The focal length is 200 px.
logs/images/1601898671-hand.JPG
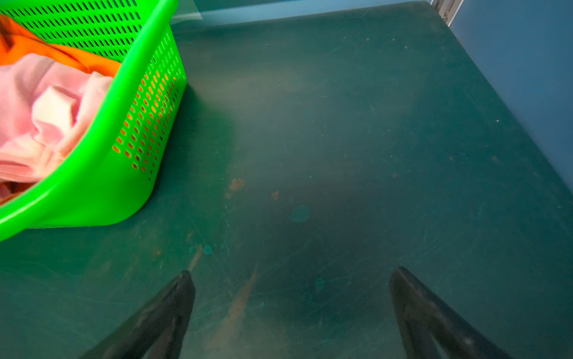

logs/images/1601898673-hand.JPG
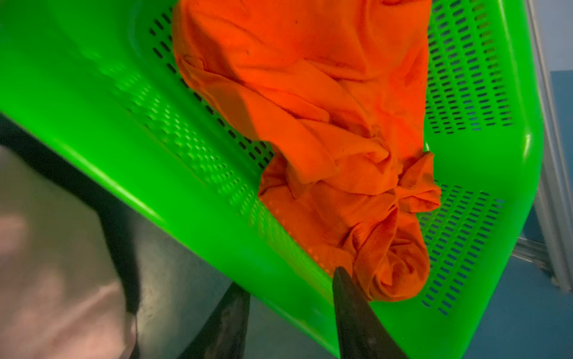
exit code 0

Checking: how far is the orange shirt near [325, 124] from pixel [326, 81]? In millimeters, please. 25 millimetres
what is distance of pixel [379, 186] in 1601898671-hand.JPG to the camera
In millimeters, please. 187 millimetres
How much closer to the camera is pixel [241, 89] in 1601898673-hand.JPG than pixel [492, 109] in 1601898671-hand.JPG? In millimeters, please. 110 millimetres
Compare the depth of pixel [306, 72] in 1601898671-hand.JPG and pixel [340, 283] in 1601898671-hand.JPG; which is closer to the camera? pixel [340, 283] in 1601898671-hand.JPG
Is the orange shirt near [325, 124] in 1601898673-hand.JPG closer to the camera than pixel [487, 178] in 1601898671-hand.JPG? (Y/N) Y
